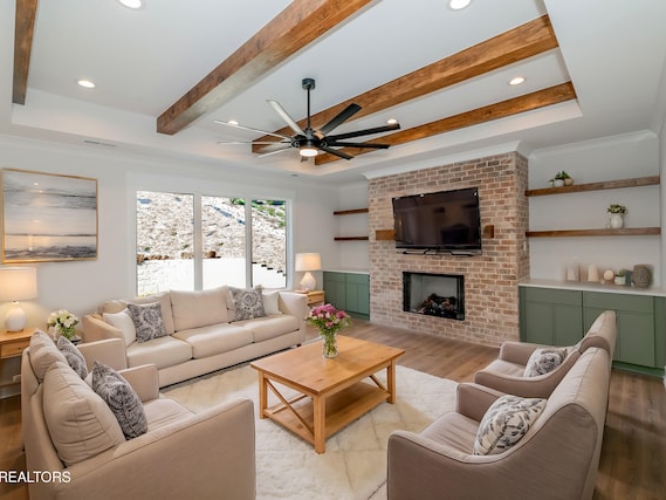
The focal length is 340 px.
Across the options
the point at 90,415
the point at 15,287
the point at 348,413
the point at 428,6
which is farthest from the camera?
the point at 15,287

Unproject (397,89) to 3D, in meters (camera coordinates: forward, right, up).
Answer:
(2.97, 0.57, 1.40)

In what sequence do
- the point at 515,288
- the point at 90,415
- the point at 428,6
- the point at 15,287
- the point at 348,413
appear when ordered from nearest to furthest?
1. the point at 90,415
2. the point at 428,6
3. the point at 348,413
4. the point at 15,287
5. the point at 515,288

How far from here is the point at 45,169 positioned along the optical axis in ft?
12.1

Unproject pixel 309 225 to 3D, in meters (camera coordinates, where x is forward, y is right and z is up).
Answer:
(6.46, -0.43, 0.47)

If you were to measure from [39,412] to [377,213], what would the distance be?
192 inches

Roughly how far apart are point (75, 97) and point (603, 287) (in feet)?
19.2

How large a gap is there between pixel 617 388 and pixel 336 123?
3.63 meters

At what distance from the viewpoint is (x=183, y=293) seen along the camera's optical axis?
13.5ft

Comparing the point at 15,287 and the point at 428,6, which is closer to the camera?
the point at 428,6

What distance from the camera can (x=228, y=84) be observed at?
266 cm

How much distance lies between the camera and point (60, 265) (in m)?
3.80

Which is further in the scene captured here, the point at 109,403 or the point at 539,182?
the point at 539,182

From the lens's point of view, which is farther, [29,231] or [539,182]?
[539,182]

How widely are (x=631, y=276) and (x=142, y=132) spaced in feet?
18.9

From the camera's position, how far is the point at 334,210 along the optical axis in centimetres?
697

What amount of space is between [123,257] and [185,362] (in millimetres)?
1685

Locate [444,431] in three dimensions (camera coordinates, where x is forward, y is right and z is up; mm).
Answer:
(1811, 595, -965)

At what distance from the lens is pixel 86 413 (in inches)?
53.0

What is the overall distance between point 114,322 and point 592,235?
537 centimetres

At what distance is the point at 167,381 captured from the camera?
3.35 metres

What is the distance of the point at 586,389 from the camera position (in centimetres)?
125

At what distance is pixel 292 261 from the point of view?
616cm
